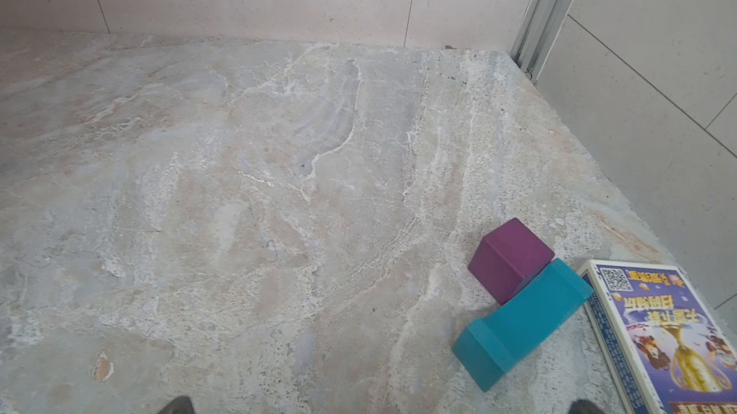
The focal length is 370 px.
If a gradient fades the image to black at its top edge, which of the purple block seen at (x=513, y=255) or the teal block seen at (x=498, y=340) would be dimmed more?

the purple block

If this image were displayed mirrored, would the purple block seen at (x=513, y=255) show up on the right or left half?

left

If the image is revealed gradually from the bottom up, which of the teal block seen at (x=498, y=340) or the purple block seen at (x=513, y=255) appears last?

the purple block

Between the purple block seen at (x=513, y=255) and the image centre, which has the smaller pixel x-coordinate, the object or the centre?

the centre

